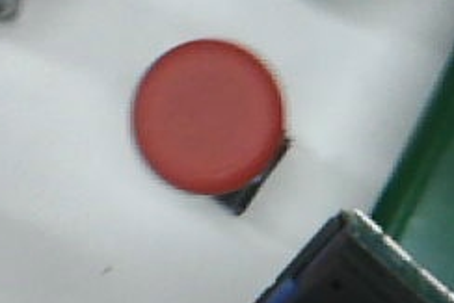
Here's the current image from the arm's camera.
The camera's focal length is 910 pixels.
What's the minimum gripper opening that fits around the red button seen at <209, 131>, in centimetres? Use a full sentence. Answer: From the image, the width of the red button seen at <209, 131> is estimated at 3.7 cm.
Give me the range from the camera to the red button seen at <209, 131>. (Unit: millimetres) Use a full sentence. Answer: The depth of the red button seen at <209, 131> is 225 mm.
